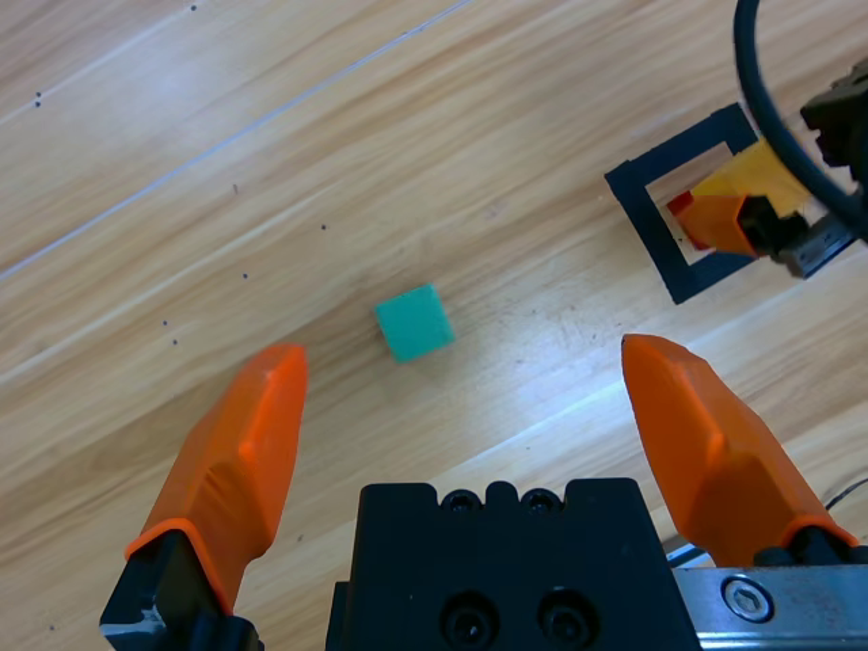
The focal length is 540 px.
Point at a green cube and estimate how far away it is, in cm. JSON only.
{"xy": [414, 322], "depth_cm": 33.7}
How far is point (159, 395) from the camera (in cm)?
39.2
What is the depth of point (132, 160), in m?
0.390
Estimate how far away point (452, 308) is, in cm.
37.7
